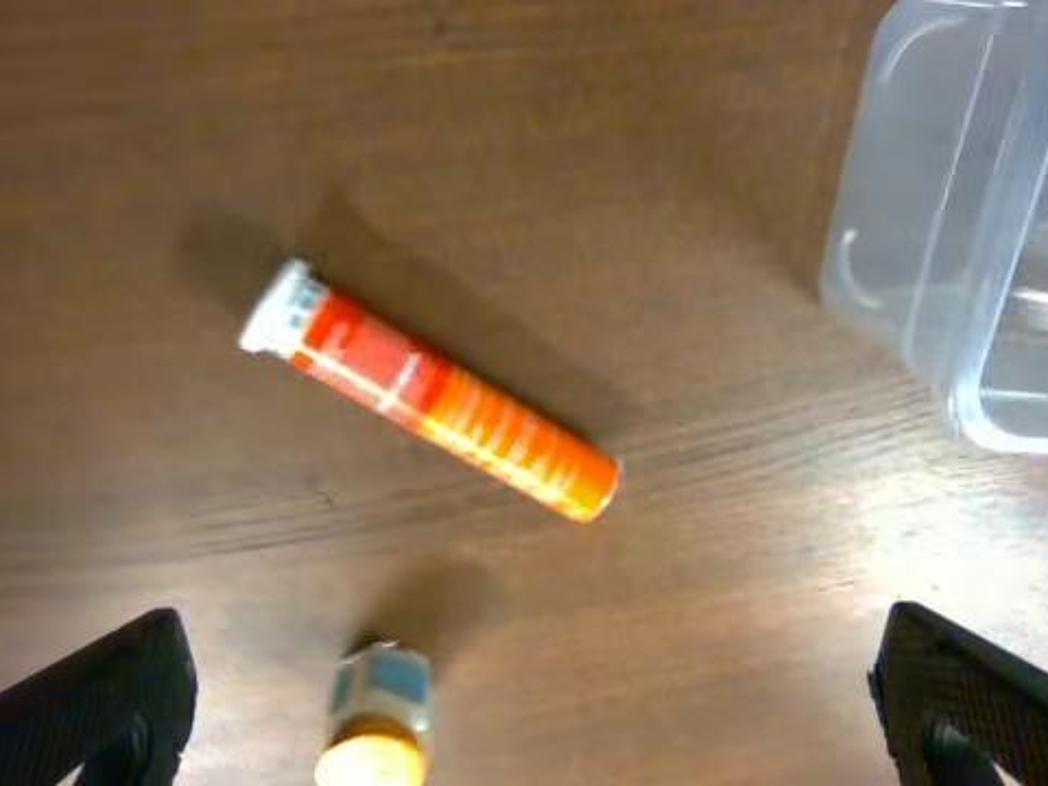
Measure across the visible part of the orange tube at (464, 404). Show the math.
Physical size ~ 13.9 cm
Opposite edges: (262, 299), (617, 484)
Apparent size = sqrt((617 - 262)**2 + (484 - 299)**2) = 400 px
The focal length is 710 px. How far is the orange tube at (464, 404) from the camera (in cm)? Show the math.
Depth = focal length * physical size / apparent size = 710 * 13.9 / 400 = 24.7 cm
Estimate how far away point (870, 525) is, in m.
0.309
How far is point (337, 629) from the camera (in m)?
0.306
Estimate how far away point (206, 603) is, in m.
0.296
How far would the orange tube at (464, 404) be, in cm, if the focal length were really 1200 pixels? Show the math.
Depth = focal length * physical size / apparent size = 1200 * 13.9 / 400 = 41.7 cm
